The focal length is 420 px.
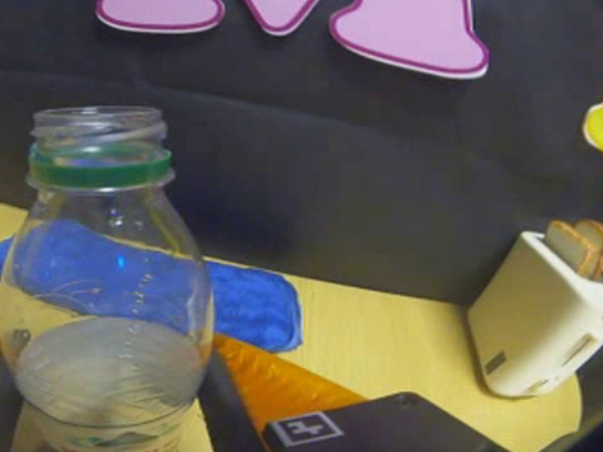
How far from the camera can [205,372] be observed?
0.114 metres

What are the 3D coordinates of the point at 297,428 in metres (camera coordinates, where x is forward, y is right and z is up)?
(0.081, 0.004, -0.050)

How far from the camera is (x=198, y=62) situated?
35.9 centimetres

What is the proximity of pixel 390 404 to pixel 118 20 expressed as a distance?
1.336ft

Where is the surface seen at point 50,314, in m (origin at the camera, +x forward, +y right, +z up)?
(0.079, -0.056, -0.025)

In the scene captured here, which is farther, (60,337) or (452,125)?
(452,125)

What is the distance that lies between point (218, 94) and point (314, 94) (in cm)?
9.6

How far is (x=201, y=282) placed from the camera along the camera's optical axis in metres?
0.103

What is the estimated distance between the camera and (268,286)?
1.420ft

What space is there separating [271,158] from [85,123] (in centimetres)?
35.4

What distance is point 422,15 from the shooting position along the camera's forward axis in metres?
0.338

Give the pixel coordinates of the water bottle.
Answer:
[106, 296]

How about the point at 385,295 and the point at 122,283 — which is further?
the point at 385,295

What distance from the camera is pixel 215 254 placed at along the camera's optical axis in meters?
0.505

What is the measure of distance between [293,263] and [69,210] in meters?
0.439

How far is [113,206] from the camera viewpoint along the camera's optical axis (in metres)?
0.082

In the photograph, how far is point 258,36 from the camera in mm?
347

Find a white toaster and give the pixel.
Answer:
(543, 312)

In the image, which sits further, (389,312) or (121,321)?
(389,312)
